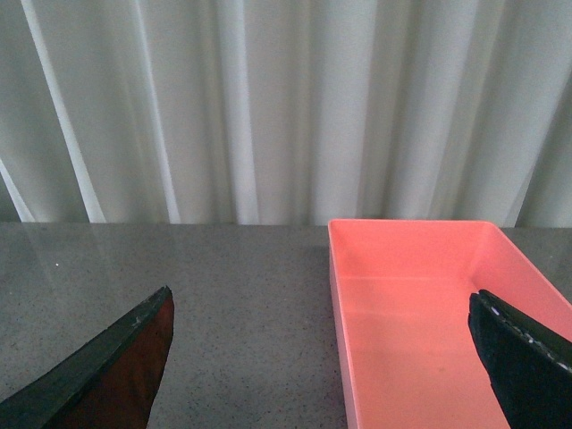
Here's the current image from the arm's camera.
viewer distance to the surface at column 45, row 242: 671 mm
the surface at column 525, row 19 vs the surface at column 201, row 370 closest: the surface at column 201, row 370
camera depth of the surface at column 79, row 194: 726 mm
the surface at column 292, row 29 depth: 556 mm
